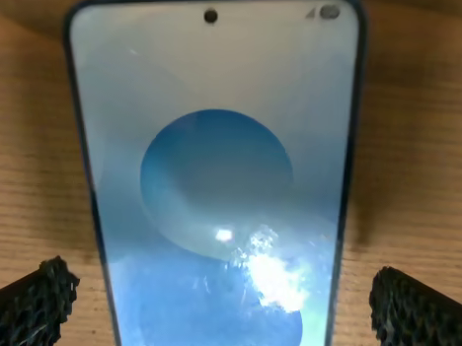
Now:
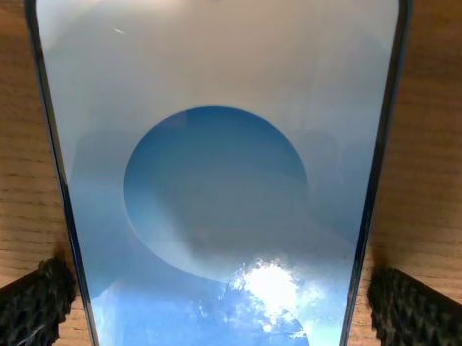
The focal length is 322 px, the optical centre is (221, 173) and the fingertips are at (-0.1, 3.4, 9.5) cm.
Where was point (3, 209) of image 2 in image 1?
[37, 201]
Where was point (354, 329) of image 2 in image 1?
[343, 306]
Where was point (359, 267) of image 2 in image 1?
[341, 243]
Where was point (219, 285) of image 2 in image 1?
[221, 263]
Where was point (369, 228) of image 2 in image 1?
[347, 211]
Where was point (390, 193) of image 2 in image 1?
[363, 181]
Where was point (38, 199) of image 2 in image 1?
[68, 192]
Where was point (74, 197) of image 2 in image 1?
[100, 188]
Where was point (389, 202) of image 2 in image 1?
[363, 189]
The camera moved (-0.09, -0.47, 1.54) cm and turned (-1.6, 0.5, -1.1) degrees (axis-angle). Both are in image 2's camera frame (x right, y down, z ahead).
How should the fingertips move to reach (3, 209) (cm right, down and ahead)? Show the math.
Match in image 1: (37, 201)
Lens distortion: small
Corrected for the turn = (37, 201) rotated by (1.6, -0.5, 1.1) degrees = (33, 189)
Disparity in x = 33 - 3 = 30 px
Pixels from centre = 33 - 221 = -188 px
Depth = (focal length * move right - pixels from centre * move ahead) / disparity = (322 * (-0.09) - (-188) * 1.54) / 30 = (-28.98 - (-289.52)) / 30 = 260.54 / 30 = 8.7 cm
Right of the camera = (x - centre x) * depth / focal length = (3 - 221) * 8.7 / 322 = -5.9 cm
Down from the camera = (y - centre y) * depth / focal length = (209 - 173) * 8.7 / 322 = 1.0 cm
Offset = (right, down, depth) - fingertips = (-5.9, 1.0, 8.7) - (-0.1, 3.4, 9.5) = (-5.8, -2.4, -0.8) cm
Between the fingers? no
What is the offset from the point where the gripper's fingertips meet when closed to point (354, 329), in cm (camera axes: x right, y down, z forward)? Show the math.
Match in image 1: (343, 306)
Lens distortion: small
Corrected for the turn = (343, 306) rotated by (1.6, -0.5, 1.1) degrees = (336, 297)
Disparity in y = 297 - 329 = -32 px
Pixels from centre = 297 - 173 = 124 px
Depth = (focal length * move down - pixels from centre * move ahead) / disparity = (322 * (-0.47) - 124 * 1.54) / (-32) = (-151.34 - 190.96) / (-32) = -342.3 / (-32) = 10.7 cm
Right of the camera = (x - centre x) * depth / focal length = (354 - 221) * 10.7 / 322 = 4.4 cm
Down from the camera = (y - centre y) * depth / focal length = (329 - 173) * 10.7 / 322 = 5.2 cm
Offset = (right, down, depth) - fingertips = (4.4, 5.2, 10.7) - (-0.1, 3.4, 9.5) = (4.5, 1.8, 1.2) cm
Between the fingers? no
